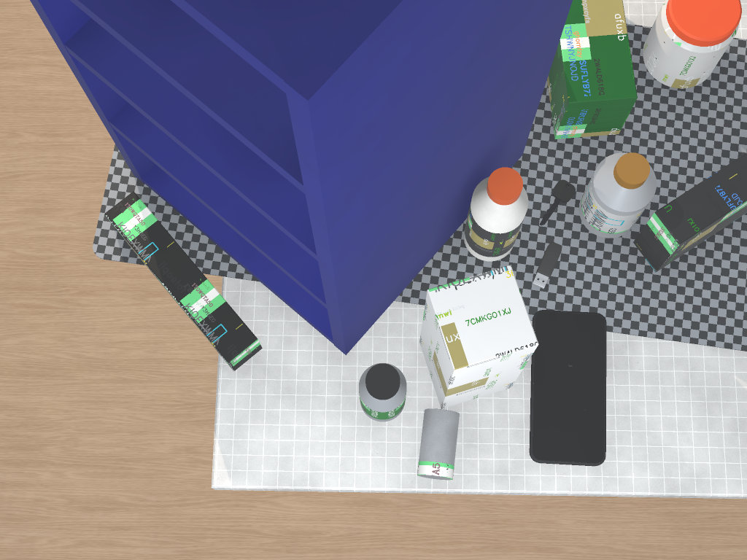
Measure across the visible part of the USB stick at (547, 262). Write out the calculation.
Physical span ≈ 4.5 cm
Edge pixels: (538, 285), (556, 243)
Span in pixels = √((556 - 538)² + (285 - 243)²) = 46 px
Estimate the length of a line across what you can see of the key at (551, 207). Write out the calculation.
Physical span ≈ 5.1 cm
Edge pixels: (541, 224), (568, 183)
Span in pixels = √((568 - 541)² + (224 - 183)²) = 49 px
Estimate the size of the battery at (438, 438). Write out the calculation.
Physical span ≈ 6.3 cm
Edge pixels: (434, 478), (442, 409)
Span in pixels = √((442 - 434)² + (478 - 409)²) = 69 px
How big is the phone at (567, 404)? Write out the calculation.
Physical span ≈ 14.4 cm
Edge pixels: (567, 464), (568, 311)
Span in pixels = √((568 - 567)² + (464 - 311)²) = 153 px
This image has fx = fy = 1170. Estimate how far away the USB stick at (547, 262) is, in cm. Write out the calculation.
Distance from the camera = focal length × physical span / span in pixels = 1170 × 4.5 / 46 = 114.5 cm
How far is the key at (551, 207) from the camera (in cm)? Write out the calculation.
Distance from the camera = focal length × physical span / span in pixels = 1170 × 5.1 / 49 = 121.8 cm
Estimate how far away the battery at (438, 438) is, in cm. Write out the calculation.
Distance from the camera = focal length × physical span / span in pixels = 1170 × 6.3 / 69 = 106.8 cm
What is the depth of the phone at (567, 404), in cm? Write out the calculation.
Distance from the camera = focal length × physical span / span in pixels = 1170 × 14.4 / 153 = 110.1 cm
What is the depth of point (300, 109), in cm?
55.5
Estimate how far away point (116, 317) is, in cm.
207.1
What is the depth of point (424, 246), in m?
1.058
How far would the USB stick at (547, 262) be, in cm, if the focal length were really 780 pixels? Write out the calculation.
Distance from the camera = focal length × physical span / span in pixels = 780 × 4.5 / 46 = 76.3 cm
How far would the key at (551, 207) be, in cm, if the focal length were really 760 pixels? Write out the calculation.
Distance from the camera = focal length × physical span / span in pixels = 760 × 5.1 / 49 = 79.1 cm
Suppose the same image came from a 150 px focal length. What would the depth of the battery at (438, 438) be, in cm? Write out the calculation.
Distance from the camera = focal length × physical span / span in pixels = 150 × 6.3 / 69 = 13.7 cm
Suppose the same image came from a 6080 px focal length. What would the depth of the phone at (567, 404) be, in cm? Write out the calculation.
Distance from the camera = focal length × physical span / span in pixels = 6080 × 14.4 / 153 = 572.2 cm
